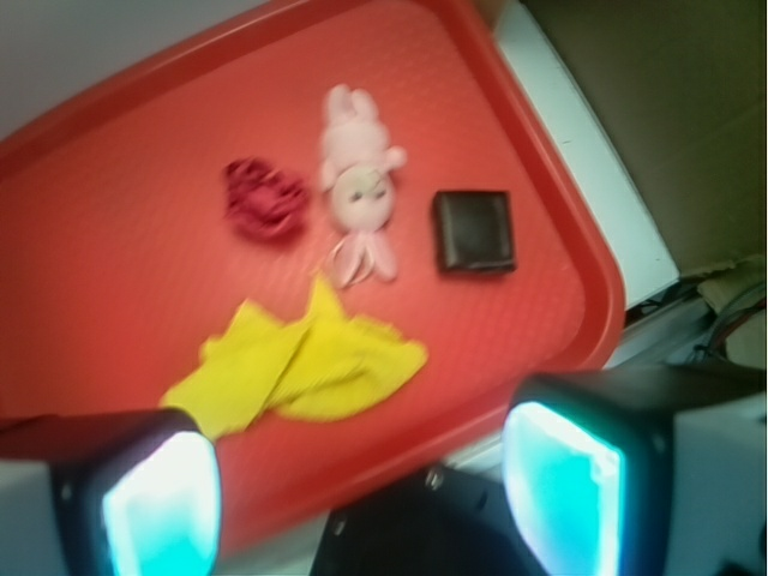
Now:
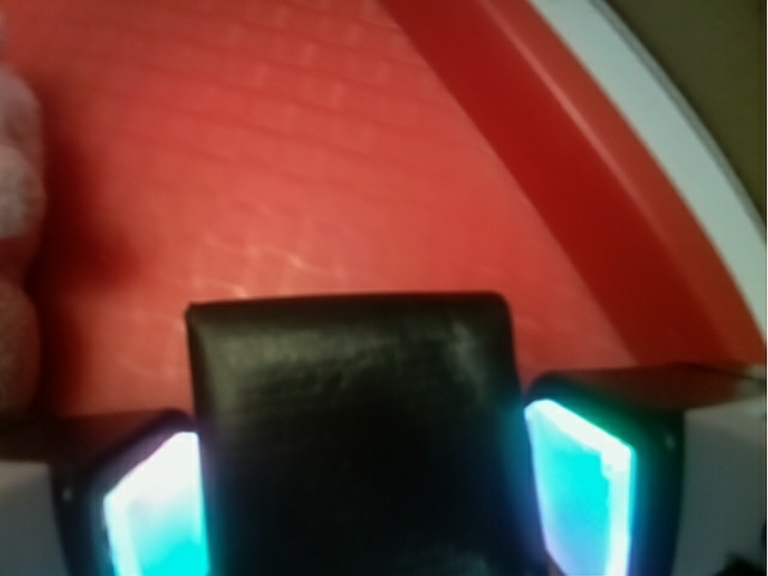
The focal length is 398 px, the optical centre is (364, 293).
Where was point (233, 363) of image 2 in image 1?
[450, 201]
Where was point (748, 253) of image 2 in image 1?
[626, 199]
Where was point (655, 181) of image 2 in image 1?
[562, 169]
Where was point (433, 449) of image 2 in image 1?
[489, 221]
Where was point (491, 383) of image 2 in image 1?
[503, 210]
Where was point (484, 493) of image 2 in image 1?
[499, 231]
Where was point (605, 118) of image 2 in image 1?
[549, 150]
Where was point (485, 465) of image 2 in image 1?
[500, 226]
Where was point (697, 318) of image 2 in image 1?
[570, 208]
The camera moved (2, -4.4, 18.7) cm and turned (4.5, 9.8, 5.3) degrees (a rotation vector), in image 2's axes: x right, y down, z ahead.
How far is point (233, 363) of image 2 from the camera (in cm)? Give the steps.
Match in image 1: (450, 201)
Lens distortion: small
Corrected for the turn = (450, 201) rotated by (-4.5, -9.8, -5.3) degrees = (373, 231)
Parallax in x = 373 - 233 = 140 px
Pixels from centre = 373 - 364 = 9 px
Depth = (focal length * move right - pixels from centre * move ahead) / parallax = (398 * 2 - 9 * 18.7) / 140 = (796 - 168.3) / 140 = 627.7 / 140 = 4.5 cm
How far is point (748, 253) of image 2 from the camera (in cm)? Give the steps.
Match in image 1: (626, 199)
Lens distortion: too large to triangulate
Depth: about 9.4 cm
